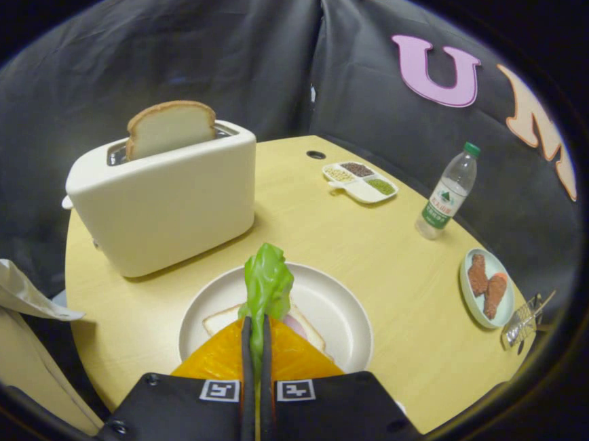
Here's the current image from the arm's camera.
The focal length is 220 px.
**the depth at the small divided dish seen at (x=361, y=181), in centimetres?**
47.5

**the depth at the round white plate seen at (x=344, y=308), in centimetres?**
23.5

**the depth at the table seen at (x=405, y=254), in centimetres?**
34.8

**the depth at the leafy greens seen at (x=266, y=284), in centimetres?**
14.0

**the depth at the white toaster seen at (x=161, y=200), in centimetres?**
18.1

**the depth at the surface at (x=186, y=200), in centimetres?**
20.4

